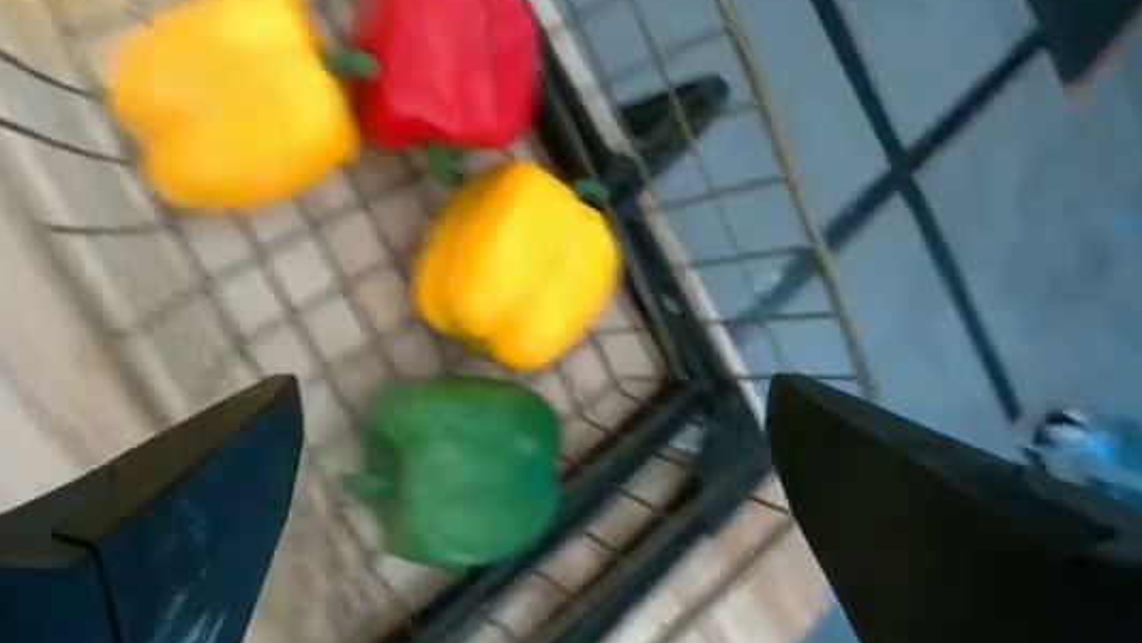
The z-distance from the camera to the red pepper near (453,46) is 25.6 cm.
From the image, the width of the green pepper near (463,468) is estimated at 8.1 cm.
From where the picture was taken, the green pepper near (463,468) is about 25.6 cm away.
